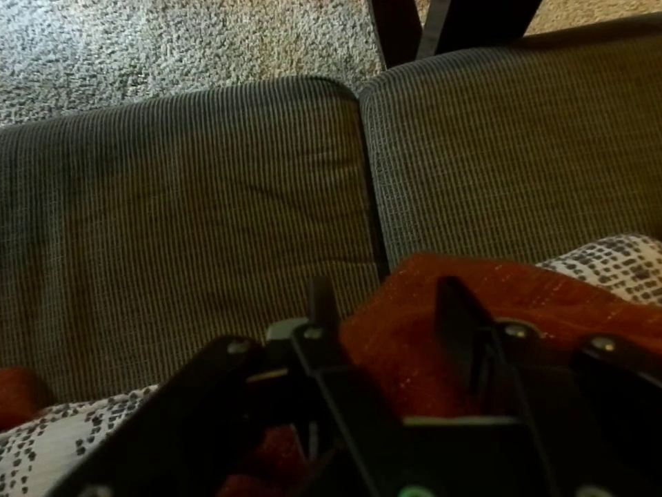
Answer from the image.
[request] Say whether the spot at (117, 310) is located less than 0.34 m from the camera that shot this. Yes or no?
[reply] no
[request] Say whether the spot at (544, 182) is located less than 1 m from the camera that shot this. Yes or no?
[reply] yes
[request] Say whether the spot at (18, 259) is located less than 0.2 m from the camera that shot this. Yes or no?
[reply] no
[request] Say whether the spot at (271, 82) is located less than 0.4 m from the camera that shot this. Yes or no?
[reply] no
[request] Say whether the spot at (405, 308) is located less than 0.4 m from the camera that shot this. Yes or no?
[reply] yes
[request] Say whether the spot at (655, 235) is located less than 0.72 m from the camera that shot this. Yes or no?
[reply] yes
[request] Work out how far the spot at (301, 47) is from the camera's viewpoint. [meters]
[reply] 1.072
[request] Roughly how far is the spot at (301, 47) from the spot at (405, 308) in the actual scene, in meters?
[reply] 0.873
